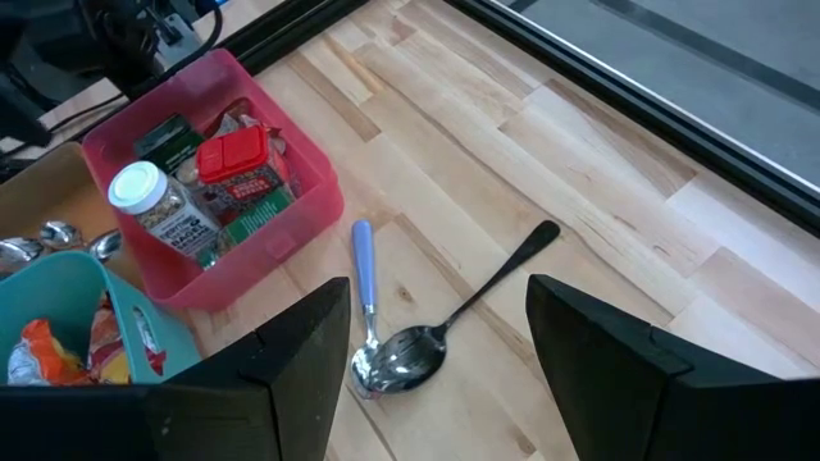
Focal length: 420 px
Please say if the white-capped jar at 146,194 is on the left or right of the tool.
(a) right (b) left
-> b
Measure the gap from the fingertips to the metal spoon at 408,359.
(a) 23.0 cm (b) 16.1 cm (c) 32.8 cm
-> a
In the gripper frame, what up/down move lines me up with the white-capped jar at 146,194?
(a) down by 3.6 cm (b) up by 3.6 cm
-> a
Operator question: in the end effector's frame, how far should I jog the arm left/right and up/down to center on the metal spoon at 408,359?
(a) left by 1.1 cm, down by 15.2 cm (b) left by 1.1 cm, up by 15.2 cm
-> a
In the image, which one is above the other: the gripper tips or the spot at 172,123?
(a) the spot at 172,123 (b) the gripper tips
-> a
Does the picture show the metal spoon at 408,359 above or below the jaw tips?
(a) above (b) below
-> b
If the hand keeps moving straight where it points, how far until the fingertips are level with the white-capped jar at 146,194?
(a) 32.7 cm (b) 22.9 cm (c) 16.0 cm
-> b
